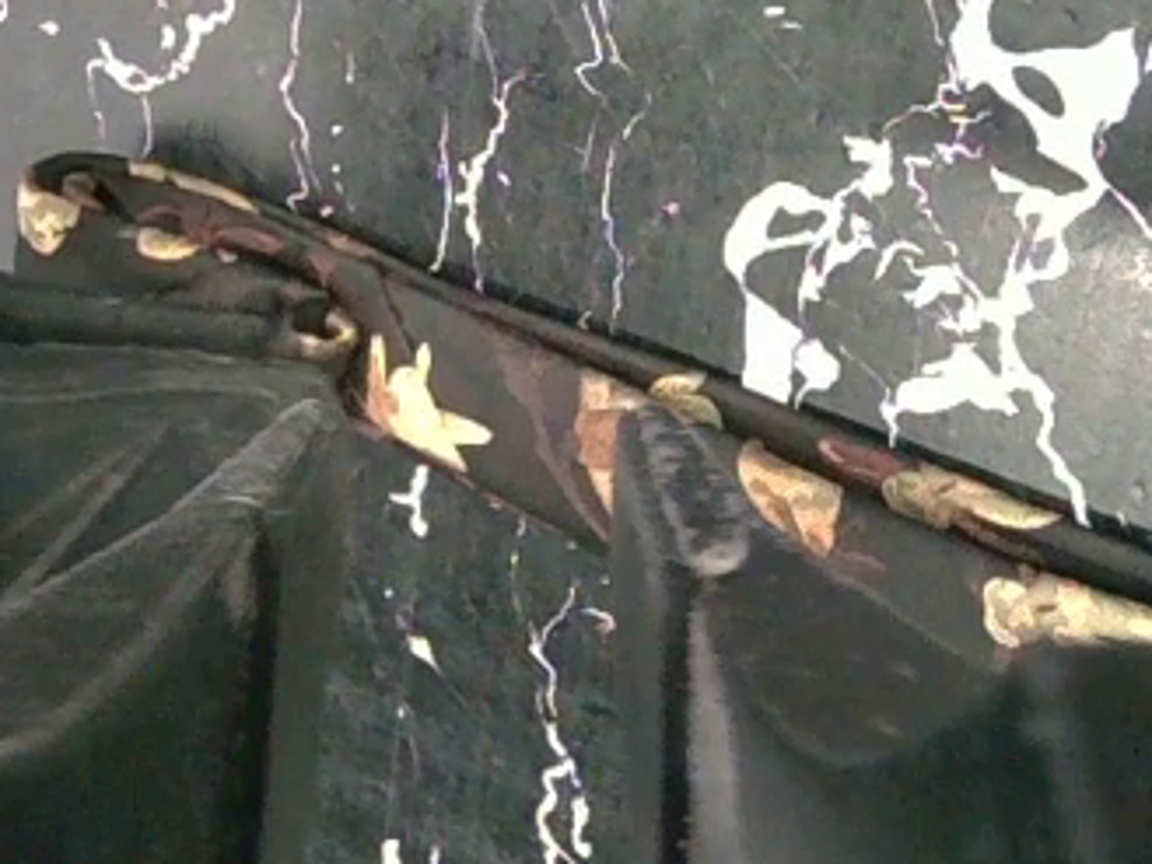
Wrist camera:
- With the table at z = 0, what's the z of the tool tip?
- about 11.5 centimeters
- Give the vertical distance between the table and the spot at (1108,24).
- about 0.0 centimeters
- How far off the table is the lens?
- about 23.3 centimeters
